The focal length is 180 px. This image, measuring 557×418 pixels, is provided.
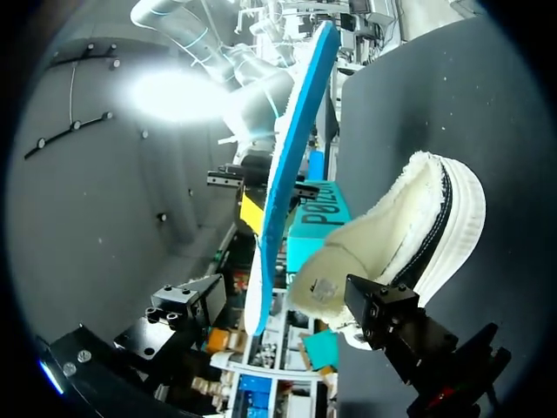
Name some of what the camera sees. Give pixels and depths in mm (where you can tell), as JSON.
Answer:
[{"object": "insole", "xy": [291, 166], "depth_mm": 81}, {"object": "shoe", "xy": [409, 236]}]

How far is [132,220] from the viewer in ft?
6.577

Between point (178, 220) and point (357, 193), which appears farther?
point (178, 220)

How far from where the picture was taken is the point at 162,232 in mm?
2634

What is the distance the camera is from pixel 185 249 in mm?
3199

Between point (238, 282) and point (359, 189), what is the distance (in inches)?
114.94

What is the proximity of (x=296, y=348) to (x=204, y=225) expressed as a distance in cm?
305.0

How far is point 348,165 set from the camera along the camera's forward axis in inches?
19.88

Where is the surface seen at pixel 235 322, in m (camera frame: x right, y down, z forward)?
(-0.666, 1.500, 2.168)

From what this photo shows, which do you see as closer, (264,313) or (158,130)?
(264,313)

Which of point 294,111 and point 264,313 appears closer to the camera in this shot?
point 294,111

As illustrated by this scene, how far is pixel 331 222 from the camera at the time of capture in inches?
17.03

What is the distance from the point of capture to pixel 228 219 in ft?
13.723

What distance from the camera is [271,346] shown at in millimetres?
1856

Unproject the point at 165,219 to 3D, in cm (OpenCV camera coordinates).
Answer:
(-203.2, 8.3, 270.8)

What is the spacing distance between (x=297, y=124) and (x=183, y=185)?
3.580 m

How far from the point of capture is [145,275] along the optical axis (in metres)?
2.211

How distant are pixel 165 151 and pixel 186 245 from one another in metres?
1.819
